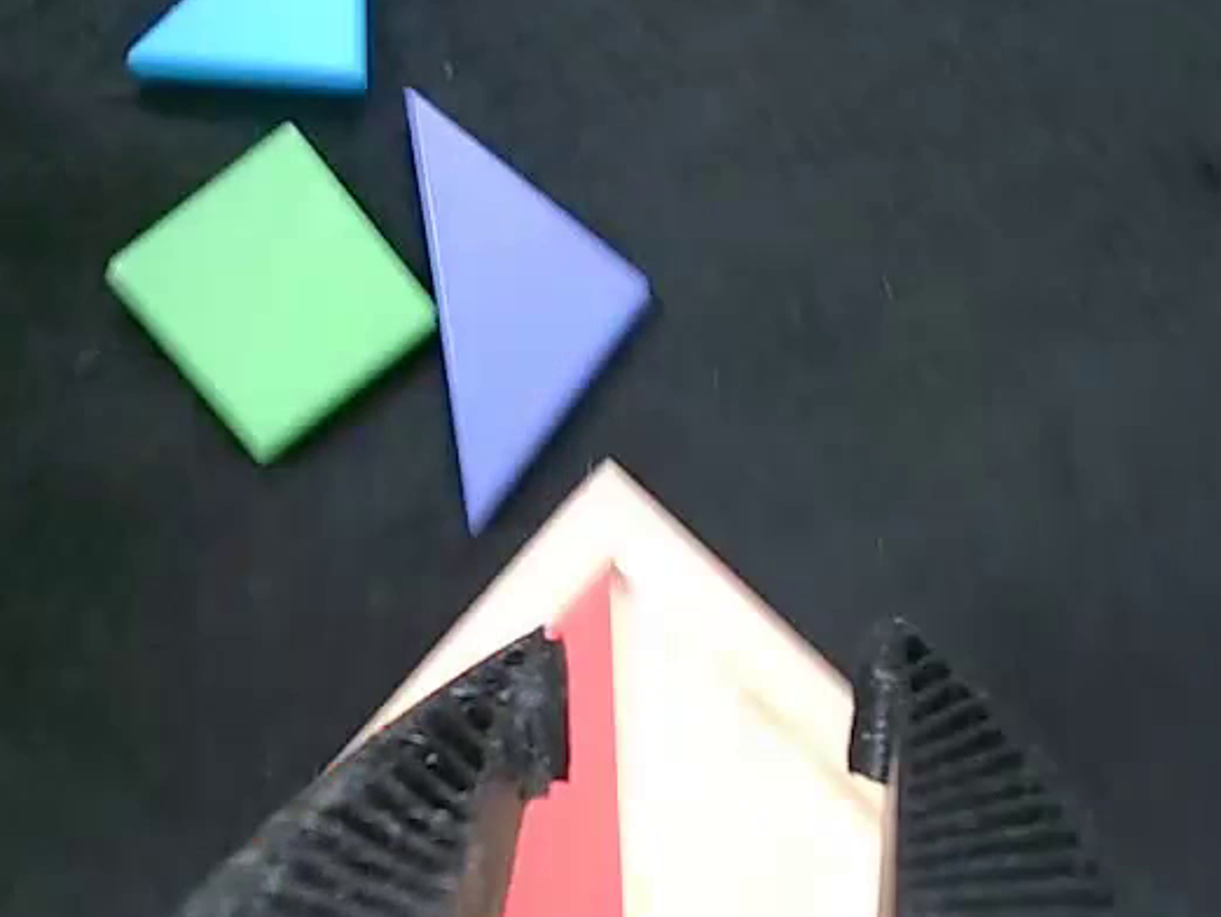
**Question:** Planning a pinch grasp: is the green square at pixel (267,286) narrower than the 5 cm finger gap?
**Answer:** Yes

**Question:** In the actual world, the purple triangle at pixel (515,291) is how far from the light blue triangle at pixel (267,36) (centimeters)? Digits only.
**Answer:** 5.4

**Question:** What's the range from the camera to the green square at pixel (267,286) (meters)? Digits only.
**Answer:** 0.168

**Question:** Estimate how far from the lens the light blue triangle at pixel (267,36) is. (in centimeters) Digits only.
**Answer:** 16.6

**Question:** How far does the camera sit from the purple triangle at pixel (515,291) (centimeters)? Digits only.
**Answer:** 17.9

